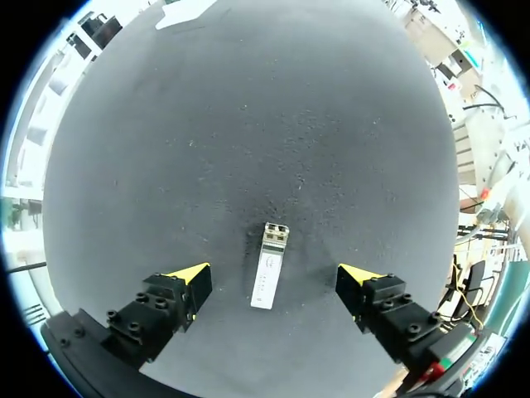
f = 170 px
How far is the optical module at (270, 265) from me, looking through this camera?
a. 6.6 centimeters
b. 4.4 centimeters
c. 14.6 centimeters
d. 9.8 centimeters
d
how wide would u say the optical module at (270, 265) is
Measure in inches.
0.6 inches
